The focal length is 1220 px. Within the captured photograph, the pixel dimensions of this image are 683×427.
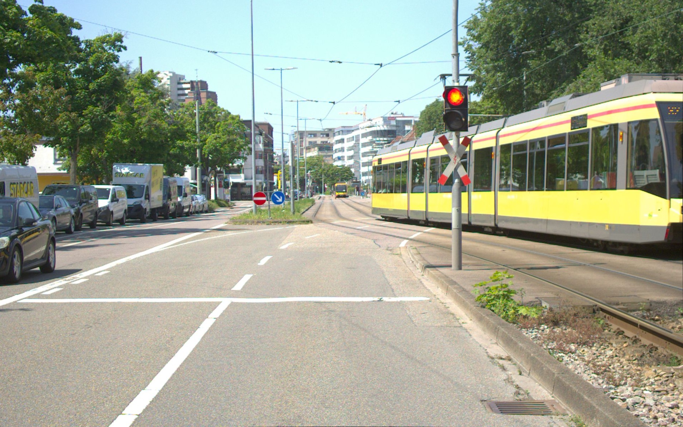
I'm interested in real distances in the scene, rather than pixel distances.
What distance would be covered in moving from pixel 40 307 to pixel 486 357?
6751 millimetres

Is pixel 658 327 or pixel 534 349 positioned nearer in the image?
pixel 534 349

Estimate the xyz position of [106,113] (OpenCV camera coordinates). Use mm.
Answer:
(-11495, -4685, 60260)

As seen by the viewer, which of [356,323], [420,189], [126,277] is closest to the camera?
[356,323]

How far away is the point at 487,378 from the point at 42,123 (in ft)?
149

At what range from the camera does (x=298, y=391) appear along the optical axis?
30.4 ft

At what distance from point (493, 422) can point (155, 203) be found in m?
57.0

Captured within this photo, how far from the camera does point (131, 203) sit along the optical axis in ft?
192

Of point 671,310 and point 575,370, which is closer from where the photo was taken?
point 575,370

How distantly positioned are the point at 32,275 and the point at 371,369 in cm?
1145

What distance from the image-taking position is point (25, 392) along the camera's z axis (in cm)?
904

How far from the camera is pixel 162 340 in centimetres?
1220

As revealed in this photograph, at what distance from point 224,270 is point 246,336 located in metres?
10.1

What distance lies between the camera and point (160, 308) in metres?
15.6

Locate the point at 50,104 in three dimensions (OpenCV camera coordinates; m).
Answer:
(-12.62, -4.54, 53.35)

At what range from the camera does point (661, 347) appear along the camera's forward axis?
11.8 metres

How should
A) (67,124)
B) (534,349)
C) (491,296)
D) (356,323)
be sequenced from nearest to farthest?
(534,349), (356,323), (491,296), (67,124)

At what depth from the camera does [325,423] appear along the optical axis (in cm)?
786

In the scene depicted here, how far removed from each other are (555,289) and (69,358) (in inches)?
304

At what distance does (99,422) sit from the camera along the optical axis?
7.93m

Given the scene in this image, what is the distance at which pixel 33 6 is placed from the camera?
39.0 m

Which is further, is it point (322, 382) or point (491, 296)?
point (491, 296)

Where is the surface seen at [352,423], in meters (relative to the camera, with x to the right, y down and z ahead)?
(0.09, 1.39, 7.96)
